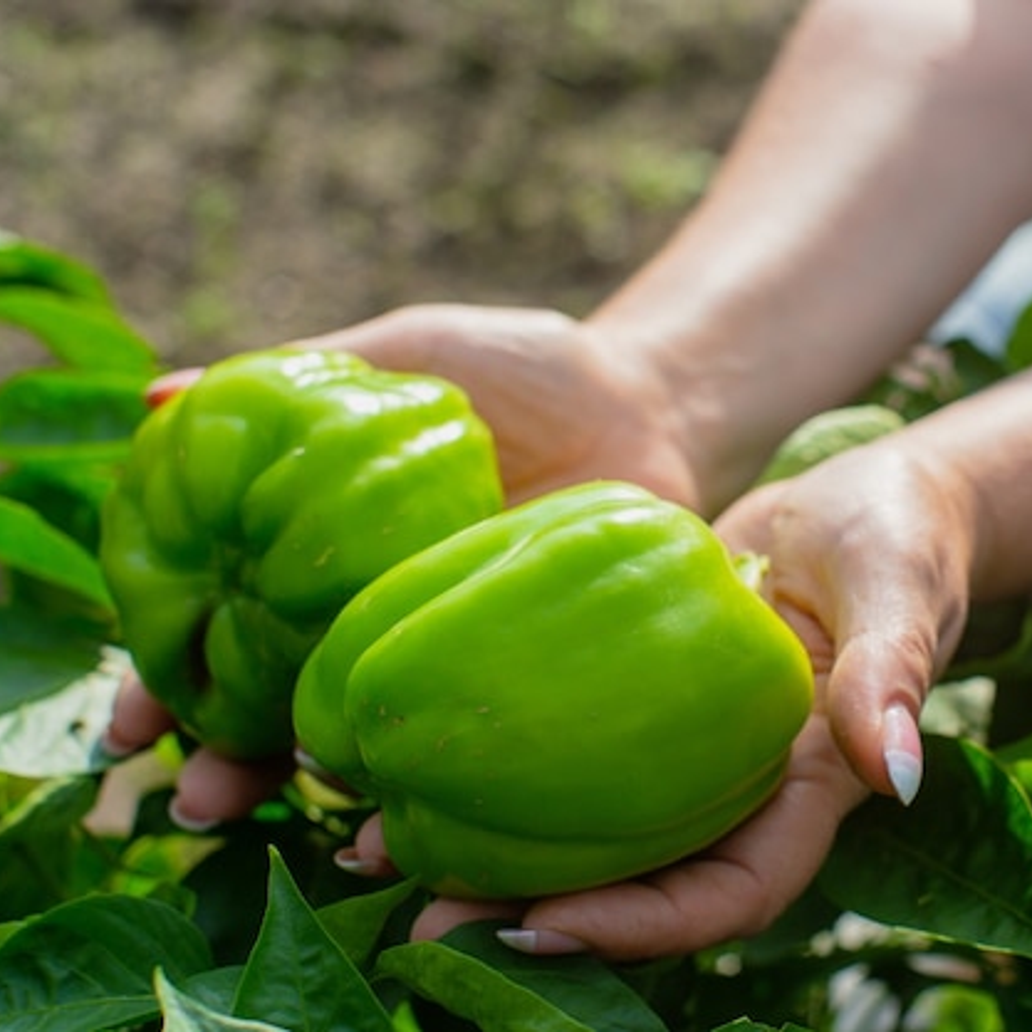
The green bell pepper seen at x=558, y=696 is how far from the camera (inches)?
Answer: 22.4 in
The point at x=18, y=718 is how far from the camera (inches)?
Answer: 26.0 in
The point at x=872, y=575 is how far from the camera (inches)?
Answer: 24.2 in
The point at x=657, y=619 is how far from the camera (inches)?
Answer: 22.9 in
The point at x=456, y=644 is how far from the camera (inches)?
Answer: 22.6 in
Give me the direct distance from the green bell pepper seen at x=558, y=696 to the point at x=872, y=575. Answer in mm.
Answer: 83 mm
